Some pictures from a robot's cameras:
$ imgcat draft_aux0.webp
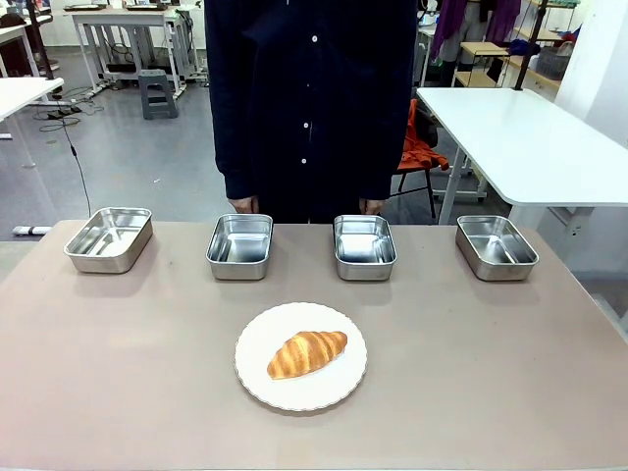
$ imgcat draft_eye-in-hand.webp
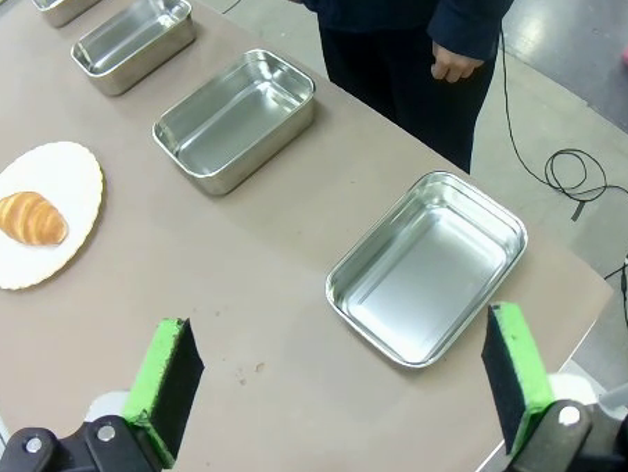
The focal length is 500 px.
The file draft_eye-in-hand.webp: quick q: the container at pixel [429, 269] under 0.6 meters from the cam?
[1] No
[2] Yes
[2] Yes
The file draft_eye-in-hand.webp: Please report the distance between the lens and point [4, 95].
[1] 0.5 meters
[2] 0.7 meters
[2] 0.7 meters
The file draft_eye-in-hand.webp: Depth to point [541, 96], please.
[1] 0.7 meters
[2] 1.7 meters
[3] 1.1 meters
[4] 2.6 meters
[2] 1.7 meters
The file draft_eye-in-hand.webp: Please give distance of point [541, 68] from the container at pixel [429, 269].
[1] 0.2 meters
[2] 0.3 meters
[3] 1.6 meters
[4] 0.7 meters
[3] 1.6 meters
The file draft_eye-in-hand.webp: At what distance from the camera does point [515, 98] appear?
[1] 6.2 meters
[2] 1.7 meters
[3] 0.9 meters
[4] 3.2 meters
[2] 1.7 meters
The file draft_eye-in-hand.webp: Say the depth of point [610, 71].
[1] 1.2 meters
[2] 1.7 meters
[2] 1.7 meters
